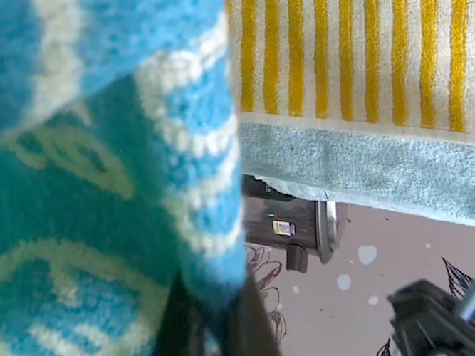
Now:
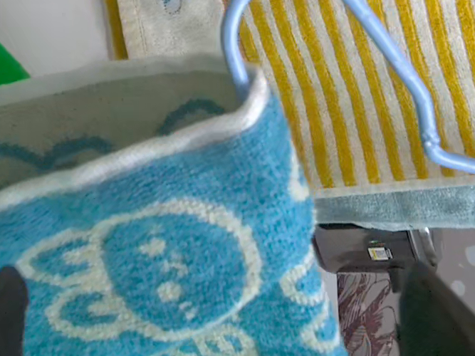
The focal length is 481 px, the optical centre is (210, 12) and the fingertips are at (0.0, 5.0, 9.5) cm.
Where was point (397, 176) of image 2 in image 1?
[345, 116]
